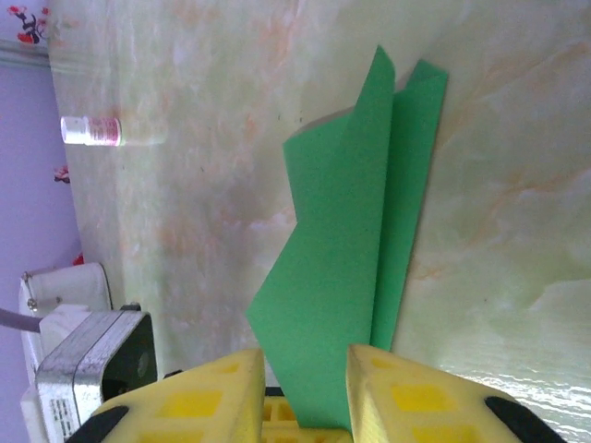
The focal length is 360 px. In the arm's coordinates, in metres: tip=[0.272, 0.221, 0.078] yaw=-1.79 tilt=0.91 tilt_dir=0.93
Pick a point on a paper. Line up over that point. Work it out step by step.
Paper: pixel (346, 268)
Going straight down, the gripper lands at: (435, 304)
Offset right in the picture ~ -0.018 m
Offset up in the picture ~ 0.016 m
Picture right, in the arm's axes = (cos(yaw), sin(yaw)) = (cos(-1.79), sin(-1.79)) = (-0.217, -0.976)
Picture up, in the arm's axes = (-sin(yaw), cos(yaw)) = (0.976, -0.217)
Move = offset right * picture right + offset up * picture up = -0.018 * (-0.217, -0.976) + 0.016 * (0.976, -0.217) = (0.020, 0.014) m
Target = tip + move = (0.272, 0.221) + (0.020, 0.014) = (0.292, 0.235) m
Length of the move = sqrt(0.020**2 + 0.014**2) = 0.024 m
Lined up to begin with (within 0.02 m)? 0.024 >= 0.02, so no
